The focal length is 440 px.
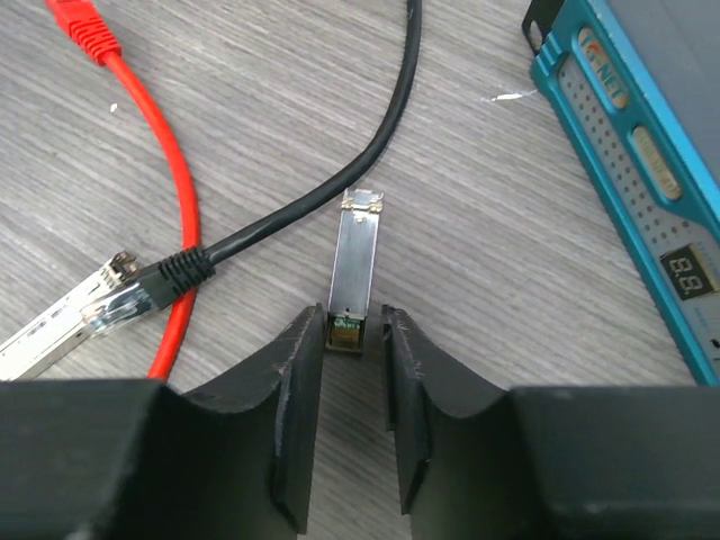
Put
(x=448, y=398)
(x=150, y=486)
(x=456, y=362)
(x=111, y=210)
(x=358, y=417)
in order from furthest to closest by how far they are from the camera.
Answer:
1. (x=111, y=210)
2. (x=358, y=417)
3. (x=456, y=362)
4. (x=448, y=398)
5. (x=150, y=486)

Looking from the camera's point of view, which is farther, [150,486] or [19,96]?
[19,96]

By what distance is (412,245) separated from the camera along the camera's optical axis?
0.525 feet

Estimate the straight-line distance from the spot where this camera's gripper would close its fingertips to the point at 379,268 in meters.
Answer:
0.022

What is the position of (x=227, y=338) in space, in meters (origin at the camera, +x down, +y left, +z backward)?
(0.024, 0.046, -0.152)

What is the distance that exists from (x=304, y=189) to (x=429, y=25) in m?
0.092

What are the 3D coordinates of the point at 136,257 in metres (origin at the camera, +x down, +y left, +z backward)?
(-0.005, 0.082, -0.160)

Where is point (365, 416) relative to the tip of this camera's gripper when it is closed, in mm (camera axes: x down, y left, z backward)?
(30, -4, 5)

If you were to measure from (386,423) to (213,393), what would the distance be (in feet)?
0.262

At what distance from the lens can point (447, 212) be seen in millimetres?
164

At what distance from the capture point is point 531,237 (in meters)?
0.161

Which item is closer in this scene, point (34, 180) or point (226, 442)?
point (226, 442)

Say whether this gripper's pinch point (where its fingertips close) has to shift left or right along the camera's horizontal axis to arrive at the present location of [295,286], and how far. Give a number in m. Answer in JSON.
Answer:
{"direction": "left", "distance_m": 0.021}

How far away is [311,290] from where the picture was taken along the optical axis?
15.6cm

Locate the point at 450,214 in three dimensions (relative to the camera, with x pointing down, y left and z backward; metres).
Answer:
(-0.020, -0.033, -0.163)

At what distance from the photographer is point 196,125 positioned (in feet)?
0.572

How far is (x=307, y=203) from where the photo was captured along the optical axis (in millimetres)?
158

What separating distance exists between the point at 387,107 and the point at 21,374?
0.525ft

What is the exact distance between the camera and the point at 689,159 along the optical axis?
0.121 m

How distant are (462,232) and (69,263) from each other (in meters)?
0.144

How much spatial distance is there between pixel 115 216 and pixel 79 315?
0.040 metres

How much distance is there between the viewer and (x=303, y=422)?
0.097m

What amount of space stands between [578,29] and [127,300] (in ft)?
0.567

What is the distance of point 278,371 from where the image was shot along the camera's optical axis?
0.090m

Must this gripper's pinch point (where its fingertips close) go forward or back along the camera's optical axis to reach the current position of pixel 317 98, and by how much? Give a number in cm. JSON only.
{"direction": "forward", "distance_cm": 2.8}

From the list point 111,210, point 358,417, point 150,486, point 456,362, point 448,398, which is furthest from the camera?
point 111,210

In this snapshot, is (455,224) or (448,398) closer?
(448,398)
